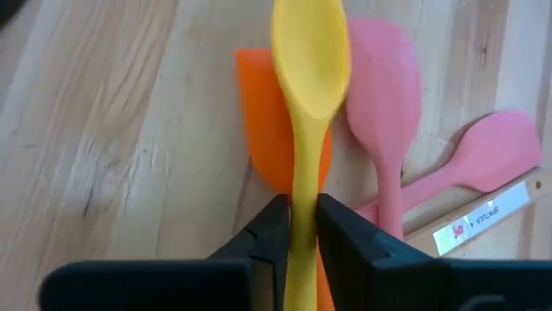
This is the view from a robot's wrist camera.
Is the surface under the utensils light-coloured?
Yes, the surface is a light wood colour.

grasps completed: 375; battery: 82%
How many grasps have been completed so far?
375 grasps have been completed.

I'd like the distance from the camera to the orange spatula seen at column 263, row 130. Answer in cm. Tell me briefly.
Depth: 10.4 cm.

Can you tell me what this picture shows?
A black gripper is at a yellow spoon-shaped utensil, with orange and pink utensils lying on a wooden surface behind it.

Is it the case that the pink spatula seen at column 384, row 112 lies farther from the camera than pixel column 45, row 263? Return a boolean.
true

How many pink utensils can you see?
There are two pink utensils.

